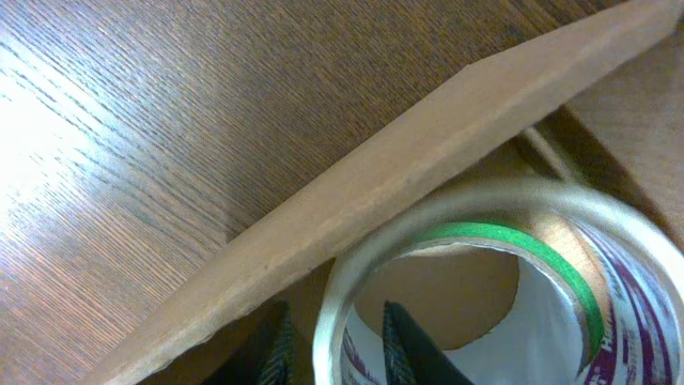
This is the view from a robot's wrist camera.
Input: The surface at (x=100, y=252) and the box wall at (x=373, y=203): which is further from the camera?
Output: The surface at (x=100, y=252).
Input: The surface at (x=300, y=30) and the surface at (x=455, y=303): which is further from the camera?
Output: The surface at (x=455, y=303).
Input: The surface at (x=151, y=79) and the surface at (x=139, y=287): which is further from the camera?
Output: The surface at (x=139, y=287).
Input: i need the depth for the surface at (x=200, y=137)
Output: The surface at (x=200, y=137) sits about 0.155m away.
Input: Let me know the depth of the surface at (x=180, y=179).
Output: I'd estimate 0.161m.
Input: Checking: how far is the surface at (x=180, y=179) from the box wall at (x=373, y=203)?
Output: Roughly 0.138m in a straight line.
